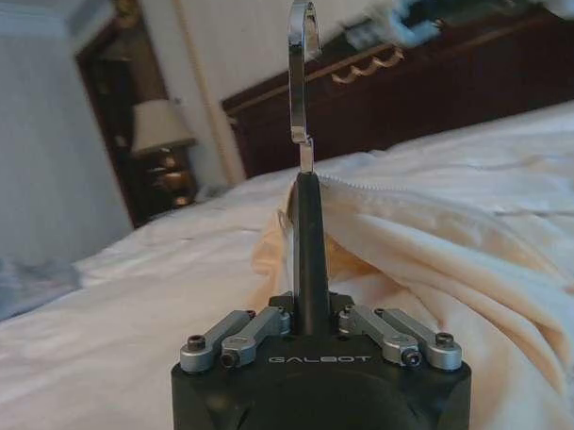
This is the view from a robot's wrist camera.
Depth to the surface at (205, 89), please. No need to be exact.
2.4 m
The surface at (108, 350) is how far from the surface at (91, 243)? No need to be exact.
3.2 m
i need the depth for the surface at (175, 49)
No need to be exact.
2.5 m
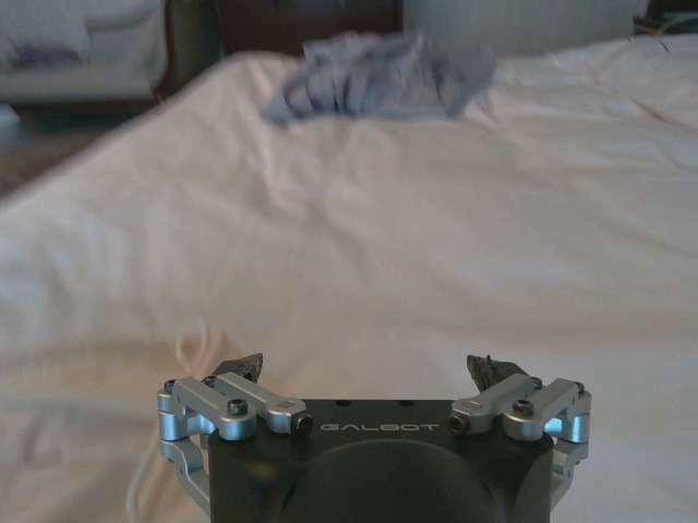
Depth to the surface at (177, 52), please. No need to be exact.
2.6 m
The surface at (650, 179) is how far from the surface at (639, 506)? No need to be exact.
0.4 m
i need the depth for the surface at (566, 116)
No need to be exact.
0.8 m
